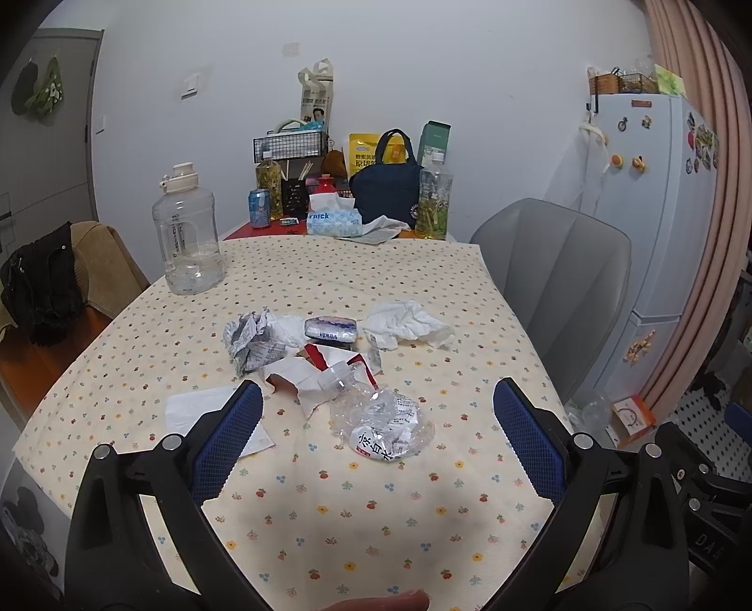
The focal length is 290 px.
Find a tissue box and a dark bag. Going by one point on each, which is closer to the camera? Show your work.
Tissue box: at (338, 223), depth ≈ 68.9 cm
Dark bag: at (382, 187), depth ≈ 76.5 cm
Depths: 68.9 < 76.5
Closer: tissue box
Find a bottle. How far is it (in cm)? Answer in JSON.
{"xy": [184, 213], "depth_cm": 38.3}
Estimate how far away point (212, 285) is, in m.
0.464
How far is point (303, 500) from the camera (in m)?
0.178
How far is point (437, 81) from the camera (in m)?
0.862
